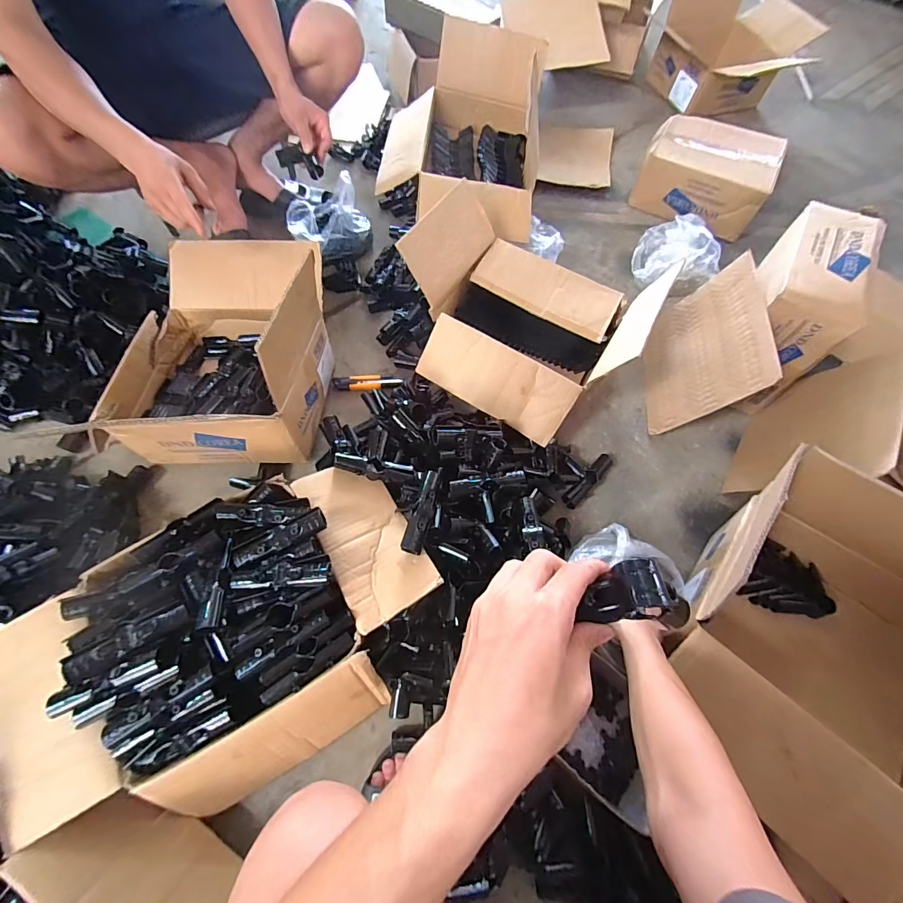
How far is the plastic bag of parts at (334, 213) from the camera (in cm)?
101.0
